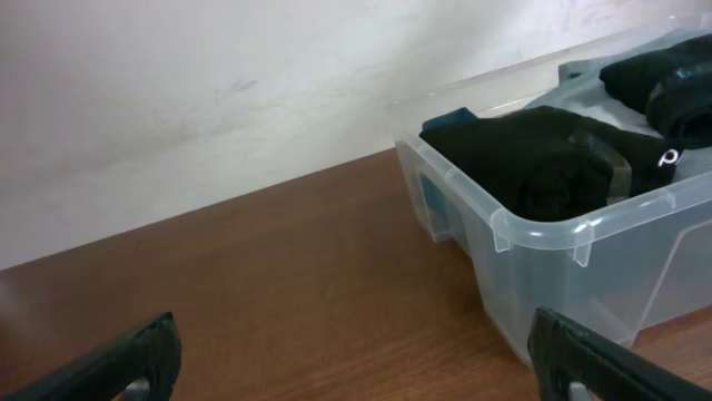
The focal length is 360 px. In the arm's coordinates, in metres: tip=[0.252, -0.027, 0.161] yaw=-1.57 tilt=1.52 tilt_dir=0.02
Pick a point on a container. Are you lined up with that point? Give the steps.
Container: pixel (612, 266)
Where the gripper would land if lowered vertically: below the picture
Gap right in the picture ~ 0.125 m
Gap up in the picture ~ 0.088 m
Picture right, in the arm's axes = (cos(yaw), sin(yaw)) = (cos(-1.57), sin(-1.57)) = (0.001, -1.000)
Picture up, in the arm's axes = (-sin(yaw), cos(yaw)) = (1.000, 0.001)
Move = gap right * picture right + gap up * picture up = 0.125 * (0.001, -1.000) + 0.088 * (1.000, 0.001) = (0.088, -0.125) m
Goal = tip + move = (0.252, -0.027) + (0.088, -0.125) = (0.340, -0.152) m
Distance to move = sqrt(0.088**2 + (-0.125)**2) = 0.153 m
Lined up (within 0.02 m)? 0.153 >= 0.02, so no
